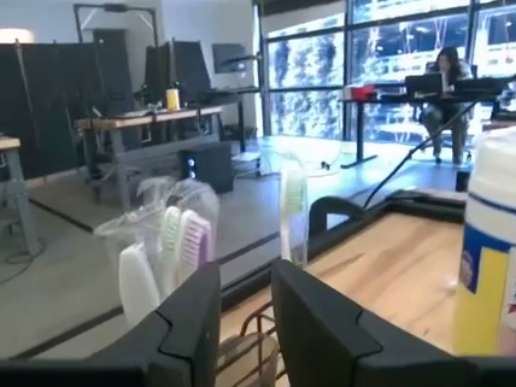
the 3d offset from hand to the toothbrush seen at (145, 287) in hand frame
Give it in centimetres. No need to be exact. left by 4 centimetres; down by 4 centimetres; forward by 5 centimetres
